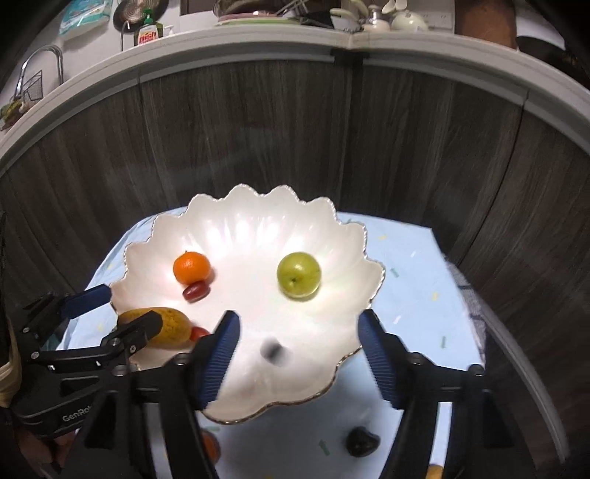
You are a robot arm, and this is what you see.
The tangerine at [191, 266] should sit in the middle of the final image. Adding canvas is not allowed, only trimming: which side, left or right? Return JSON.
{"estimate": "right"}

If the tangerine at [191, 266] and the green fruit at [298, 272] were packed in a box in reverse order from how the photo shows them, which side would the green fruit at [298, 272] be on, left or right? Return JSON.
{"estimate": "left"}

